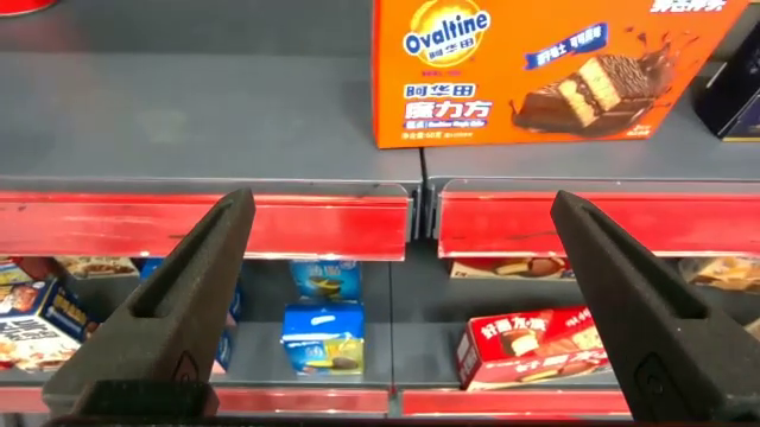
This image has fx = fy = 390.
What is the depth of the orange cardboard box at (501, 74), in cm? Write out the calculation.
Actual size ≈ 17.6 cm
Opposite edges: (373, 74), (695, 74)
Size in pixels = 695 - 373 = 322 px
Depth = focal length · actual size / size in pixels = 390 · 17.6 / 322 = 21.3 cm
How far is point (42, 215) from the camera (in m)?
0.22
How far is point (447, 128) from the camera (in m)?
0.23
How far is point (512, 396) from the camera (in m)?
0.53
